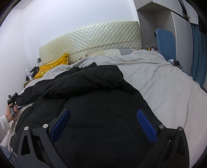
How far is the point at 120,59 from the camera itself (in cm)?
61.6

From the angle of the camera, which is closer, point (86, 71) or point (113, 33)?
point (86, 71)

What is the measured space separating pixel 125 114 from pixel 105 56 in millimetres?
580

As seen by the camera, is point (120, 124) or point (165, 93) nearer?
point (120, 124)

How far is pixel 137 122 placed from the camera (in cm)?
16.5

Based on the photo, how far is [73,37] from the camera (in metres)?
0.936

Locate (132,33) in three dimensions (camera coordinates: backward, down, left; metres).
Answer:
(-0.903, -0.764, -0.433)

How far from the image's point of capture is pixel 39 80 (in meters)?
0.702

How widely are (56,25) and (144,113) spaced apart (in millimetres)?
1504

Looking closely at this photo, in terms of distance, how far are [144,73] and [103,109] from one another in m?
0.355

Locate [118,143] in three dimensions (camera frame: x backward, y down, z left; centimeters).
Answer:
(-12.5, 11.3, -3.1)

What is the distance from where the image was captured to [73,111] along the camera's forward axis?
219 millimetres

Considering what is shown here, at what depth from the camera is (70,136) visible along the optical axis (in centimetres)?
14.4

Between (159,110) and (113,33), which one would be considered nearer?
(159,110)

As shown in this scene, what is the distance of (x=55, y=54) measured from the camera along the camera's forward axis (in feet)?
3.354

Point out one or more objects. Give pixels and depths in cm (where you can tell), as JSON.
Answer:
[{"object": "yellow pillow", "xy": [54, 66]}, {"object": "cream quilted headboard", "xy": [93, 42], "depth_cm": 98.8}, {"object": "large black padded jacket", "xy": [98, 103], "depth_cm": 24.5}, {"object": "bottle", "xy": [29, 75]}, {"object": "blue padded chair", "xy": [165, 42]}, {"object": "light grey cover", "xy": [162, 82], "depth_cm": 32.1}]

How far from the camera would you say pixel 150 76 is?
1.279ft

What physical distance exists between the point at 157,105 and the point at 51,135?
0.289m
